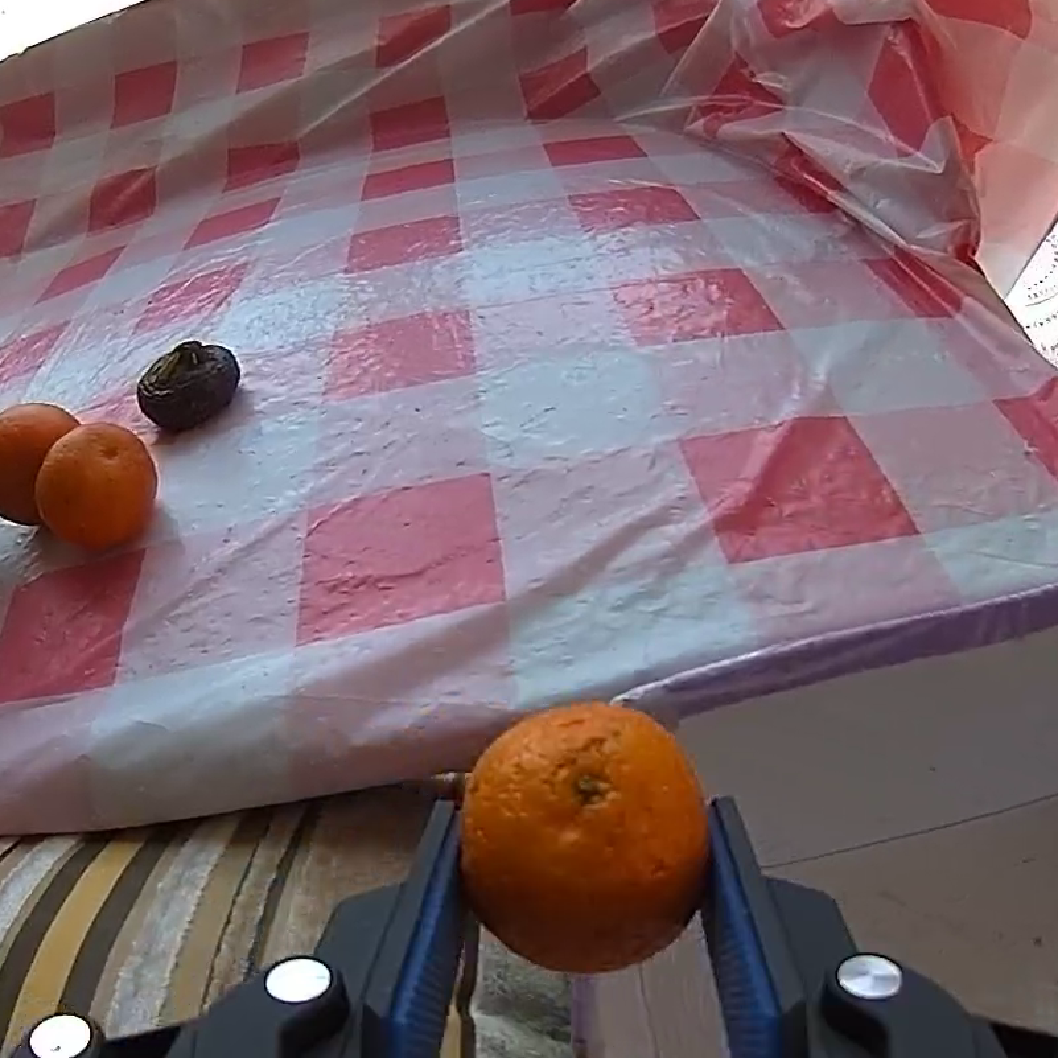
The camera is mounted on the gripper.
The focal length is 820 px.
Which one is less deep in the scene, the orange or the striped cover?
orange
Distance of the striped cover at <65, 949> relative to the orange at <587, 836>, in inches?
5
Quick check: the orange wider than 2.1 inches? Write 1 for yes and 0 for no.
0
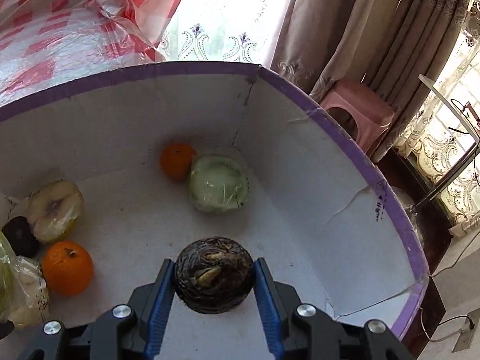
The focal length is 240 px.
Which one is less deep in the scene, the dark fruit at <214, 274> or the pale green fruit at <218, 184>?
dark fruit
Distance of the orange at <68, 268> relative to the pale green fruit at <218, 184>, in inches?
6
